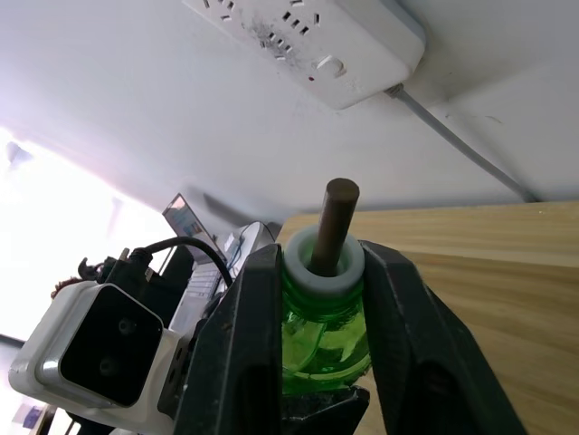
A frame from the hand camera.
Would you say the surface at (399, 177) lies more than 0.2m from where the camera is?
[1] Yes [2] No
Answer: [1]
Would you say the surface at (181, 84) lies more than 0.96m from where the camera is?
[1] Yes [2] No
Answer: [2]
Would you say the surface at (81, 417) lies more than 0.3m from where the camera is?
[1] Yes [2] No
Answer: [2]
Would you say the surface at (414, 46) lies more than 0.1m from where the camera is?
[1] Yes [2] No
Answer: [1]
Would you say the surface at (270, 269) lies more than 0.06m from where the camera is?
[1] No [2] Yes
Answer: [2]
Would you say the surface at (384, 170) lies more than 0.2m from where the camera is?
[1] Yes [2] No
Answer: [1]
